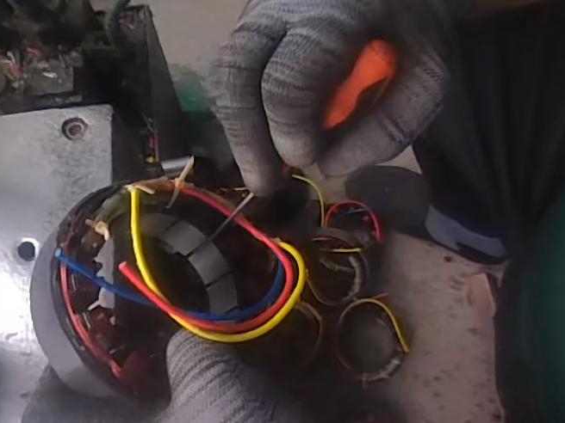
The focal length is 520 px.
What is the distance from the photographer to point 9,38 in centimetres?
53.3

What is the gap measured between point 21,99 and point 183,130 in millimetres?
328

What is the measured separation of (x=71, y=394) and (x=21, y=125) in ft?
0.862

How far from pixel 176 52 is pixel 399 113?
84.3 centimetres

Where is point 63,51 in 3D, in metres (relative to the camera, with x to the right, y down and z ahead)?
(-0.233, -0.171, 0.539)

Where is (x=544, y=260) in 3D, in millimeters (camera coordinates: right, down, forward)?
(194, 37, 390)

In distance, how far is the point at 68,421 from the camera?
20.4 cm

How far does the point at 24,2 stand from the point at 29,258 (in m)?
0.272

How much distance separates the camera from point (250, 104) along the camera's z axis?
0.210 m

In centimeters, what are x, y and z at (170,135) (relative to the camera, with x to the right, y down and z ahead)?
(-17.4, -11.8, 79.2)

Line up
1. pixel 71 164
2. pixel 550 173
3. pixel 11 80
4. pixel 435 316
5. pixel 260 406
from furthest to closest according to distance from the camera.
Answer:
1. pixel 435 316
2. pixel 11 80
3. pixel 550 173
4. pixel 71 164
5. pixel 260 406

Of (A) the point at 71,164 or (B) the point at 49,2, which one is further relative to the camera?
(B) the point at 49,2

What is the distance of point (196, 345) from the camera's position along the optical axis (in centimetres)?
20.9

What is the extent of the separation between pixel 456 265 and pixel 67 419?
72.0 cm

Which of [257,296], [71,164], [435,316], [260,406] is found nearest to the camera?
[260,406]

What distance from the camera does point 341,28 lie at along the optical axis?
0.197 metres

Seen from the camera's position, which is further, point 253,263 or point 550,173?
point 550,173

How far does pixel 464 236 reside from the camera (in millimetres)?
748

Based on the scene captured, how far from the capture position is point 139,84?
644mm

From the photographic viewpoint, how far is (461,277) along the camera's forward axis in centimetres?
82.0

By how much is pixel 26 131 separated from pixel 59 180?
54 millimetres

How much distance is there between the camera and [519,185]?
0.482m

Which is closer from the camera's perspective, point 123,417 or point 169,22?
point 123,417
